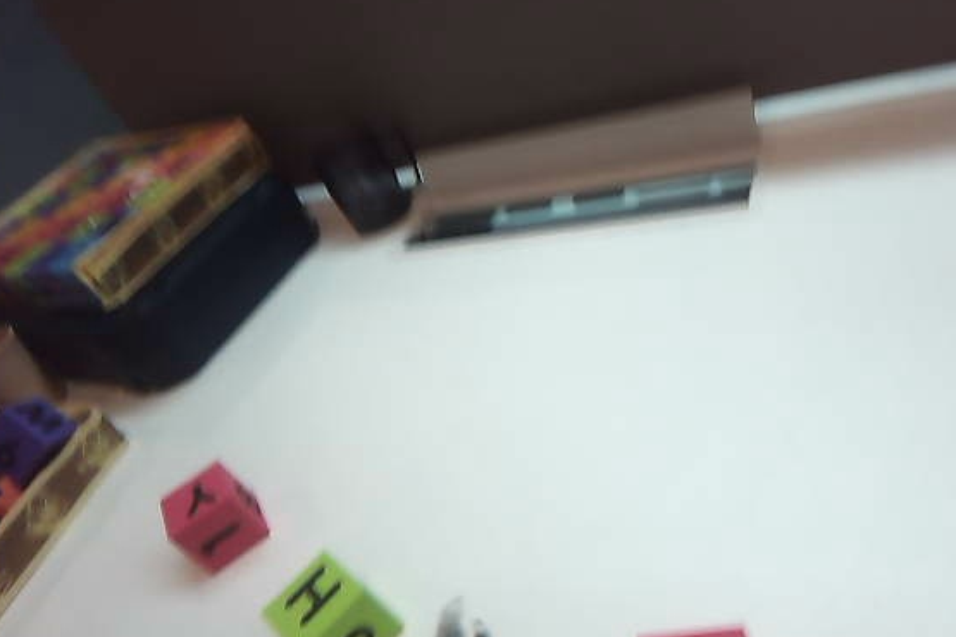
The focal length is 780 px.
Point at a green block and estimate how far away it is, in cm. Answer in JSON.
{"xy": [335, 624], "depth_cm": 44.4}
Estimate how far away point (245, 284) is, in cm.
84.7
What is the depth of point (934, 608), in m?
0.375
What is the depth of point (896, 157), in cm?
63.8
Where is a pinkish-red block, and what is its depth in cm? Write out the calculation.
Pixel: (212, 515)
Edges: (187, 483), (239, 555)
Span in pixels = √((239 − 187)² + (555 − 483)²) = 89 px
Physical span ≈ 6.6 cm
Depth = focal length × physical span / span in pixels = 780 × 6.6 / 89 = 57.8 cm
